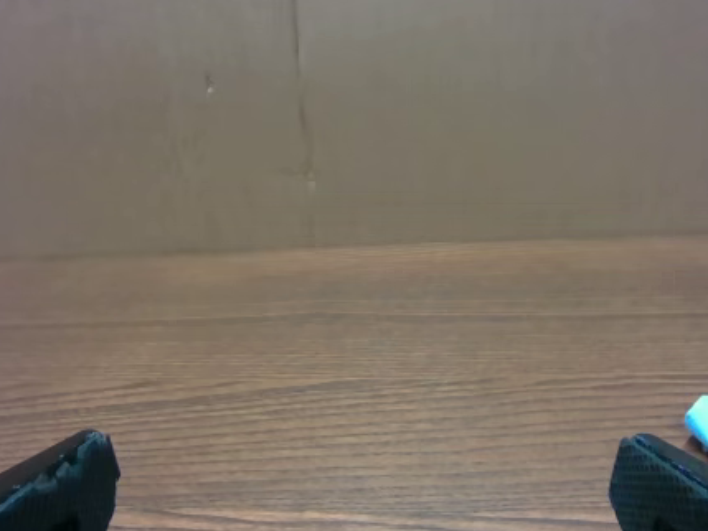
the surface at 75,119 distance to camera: 60.5 centimetres.
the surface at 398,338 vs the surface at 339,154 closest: The surface at 398,338.
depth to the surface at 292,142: 59.6 centimetres.
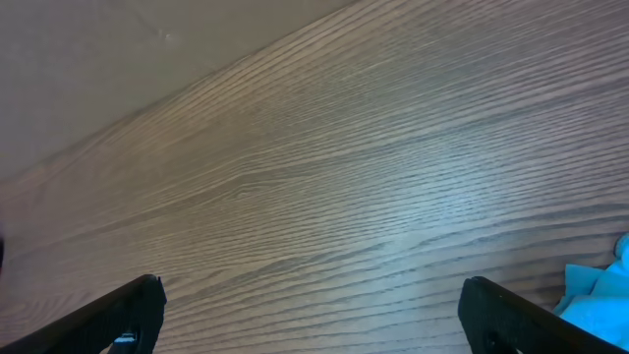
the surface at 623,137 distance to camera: 22.4 centimetres.
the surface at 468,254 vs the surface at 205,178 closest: The surface at 468,254.
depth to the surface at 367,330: 28.0 centimetres.
